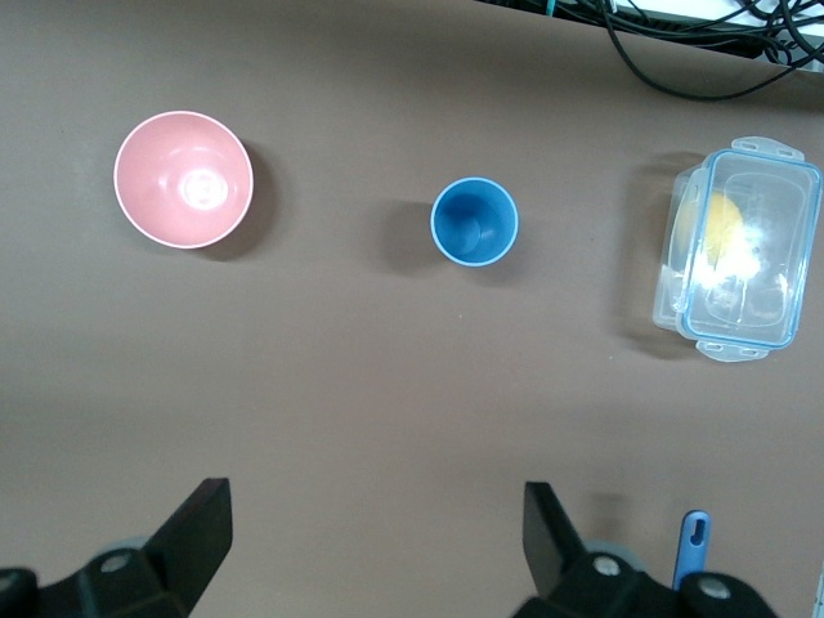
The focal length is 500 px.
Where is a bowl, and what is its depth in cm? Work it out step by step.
Position in the image: (184, 183)
Edges: (135, 227), (231, 131)
Size in pixels = √((231 - 135)² + (227 - 131)²) = 136 px
Physical size ≈ 13.8 cm
Depth = focal length · physical size / size in pixels = 500 · 13.8 / 136 = 50.7 cm
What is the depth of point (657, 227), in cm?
58.9
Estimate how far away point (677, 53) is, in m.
0.578
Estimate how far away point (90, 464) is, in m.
0.557
